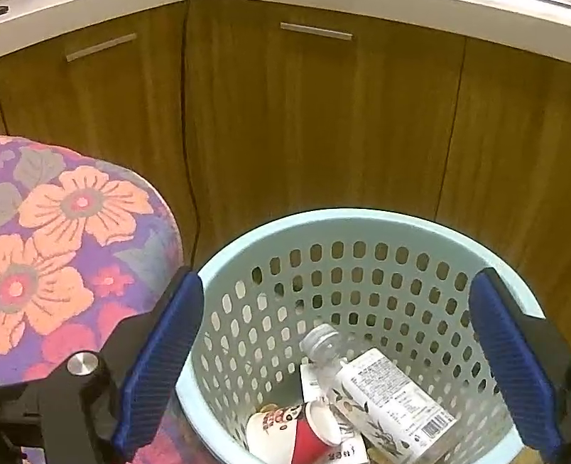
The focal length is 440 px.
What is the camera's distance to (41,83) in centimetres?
59.4

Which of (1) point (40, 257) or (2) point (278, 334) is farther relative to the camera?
(2) point (278, 334)

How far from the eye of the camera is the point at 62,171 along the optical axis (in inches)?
14.02

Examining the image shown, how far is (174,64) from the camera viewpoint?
0.792m

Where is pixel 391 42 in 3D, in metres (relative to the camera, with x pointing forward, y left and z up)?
(0.601, -0.157, 0.284)

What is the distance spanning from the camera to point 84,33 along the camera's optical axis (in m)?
0.613

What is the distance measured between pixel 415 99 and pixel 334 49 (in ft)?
0.522

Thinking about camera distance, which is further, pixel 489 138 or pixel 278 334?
pixel 489 138

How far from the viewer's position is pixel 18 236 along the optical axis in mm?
293

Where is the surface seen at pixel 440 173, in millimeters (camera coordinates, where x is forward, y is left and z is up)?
(676, -251, 93)

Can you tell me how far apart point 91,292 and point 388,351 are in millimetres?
331

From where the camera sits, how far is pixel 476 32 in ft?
1.651

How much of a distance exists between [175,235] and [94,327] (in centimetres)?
12.3

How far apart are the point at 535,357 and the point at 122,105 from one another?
0.795 metres

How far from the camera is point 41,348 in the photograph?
0.220 m

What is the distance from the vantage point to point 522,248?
2.133ft

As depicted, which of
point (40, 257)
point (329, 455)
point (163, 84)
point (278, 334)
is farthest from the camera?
point (163, 84)
